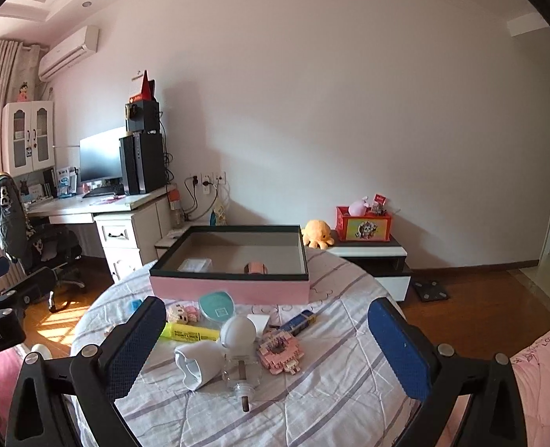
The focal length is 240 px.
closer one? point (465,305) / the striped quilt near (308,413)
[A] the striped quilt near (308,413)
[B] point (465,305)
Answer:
A
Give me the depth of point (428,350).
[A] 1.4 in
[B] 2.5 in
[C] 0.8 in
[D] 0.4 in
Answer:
B
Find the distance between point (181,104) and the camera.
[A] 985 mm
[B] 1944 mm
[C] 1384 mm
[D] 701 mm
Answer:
C
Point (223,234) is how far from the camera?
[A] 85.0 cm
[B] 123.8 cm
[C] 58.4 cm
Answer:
C
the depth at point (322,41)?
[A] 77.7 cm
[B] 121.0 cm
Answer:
B
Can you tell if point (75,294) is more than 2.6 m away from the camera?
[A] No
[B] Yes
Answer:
A
